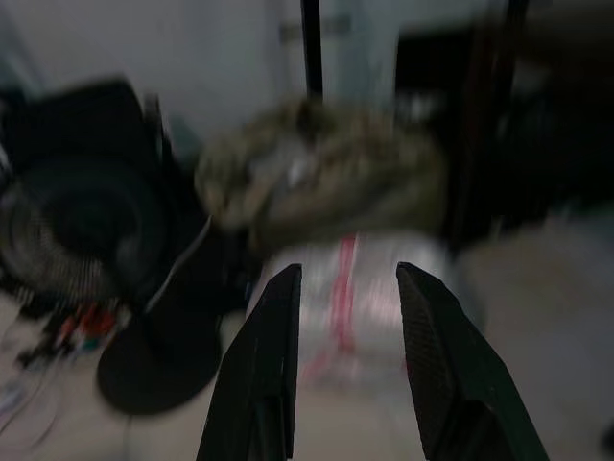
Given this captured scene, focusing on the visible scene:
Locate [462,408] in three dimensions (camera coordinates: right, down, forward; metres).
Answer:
(0.027, 0.032, 0.067)

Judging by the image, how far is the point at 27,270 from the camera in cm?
76.1

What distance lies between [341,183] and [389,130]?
0.313 metres

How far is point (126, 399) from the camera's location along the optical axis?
942 mm

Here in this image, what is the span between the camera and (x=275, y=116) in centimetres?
112.2

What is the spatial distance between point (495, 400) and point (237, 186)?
94.5cm

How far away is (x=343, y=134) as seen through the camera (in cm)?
107.7

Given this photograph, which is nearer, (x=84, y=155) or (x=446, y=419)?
(x=446, y=419)

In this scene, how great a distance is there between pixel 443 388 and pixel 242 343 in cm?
3.9

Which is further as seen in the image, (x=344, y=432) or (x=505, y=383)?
(x=344, y=432)

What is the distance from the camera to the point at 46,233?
0.773 m

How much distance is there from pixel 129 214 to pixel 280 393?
85.1 centimetres

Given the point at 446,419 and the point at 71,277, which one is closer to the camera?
the point at 446,419

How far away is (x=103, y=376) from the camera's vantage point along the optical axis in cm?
99.6

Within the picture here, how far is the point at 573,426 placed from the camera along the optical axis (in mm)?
836

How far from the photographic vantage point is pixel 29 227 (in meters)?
0.764

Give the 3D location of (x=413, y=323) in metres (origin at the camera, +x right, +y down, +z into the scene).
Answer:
(0.026, 0.024, 0.096)

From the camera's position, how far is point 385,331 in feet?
2.635

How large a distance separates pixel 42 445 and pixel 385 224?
0.945m

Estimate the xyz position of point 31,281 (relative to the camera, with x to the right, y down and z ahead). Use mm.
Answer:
(-538, 112, 761)

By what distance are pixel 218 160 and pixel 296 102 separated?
0.293 meters
